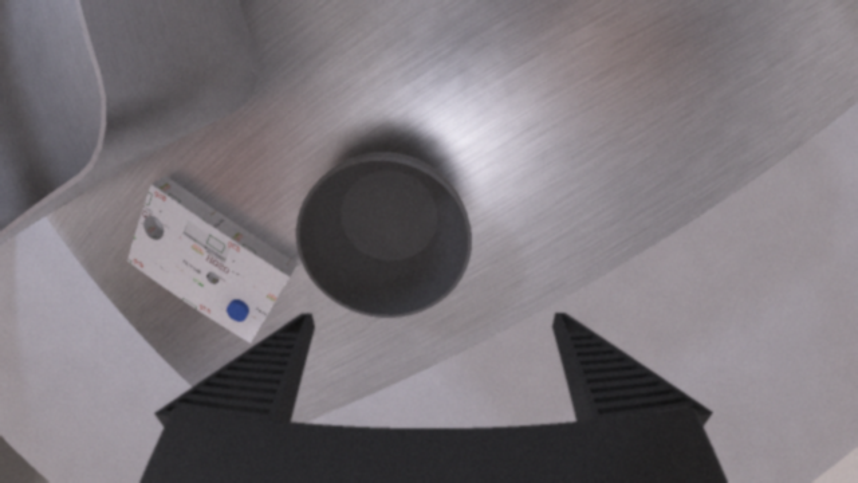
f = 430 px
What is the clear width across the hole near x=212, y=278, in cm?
1.3 centimetres
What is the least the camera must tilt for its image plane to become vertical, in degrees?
65 deg
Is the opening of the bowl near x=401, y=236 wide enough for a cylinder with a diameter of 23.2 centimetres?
no
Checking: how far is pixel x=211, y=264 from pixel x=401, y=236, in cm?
17.0 centimetres
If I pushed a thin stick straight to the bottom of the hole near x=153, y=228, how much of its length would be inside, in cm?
2.0 centimetres
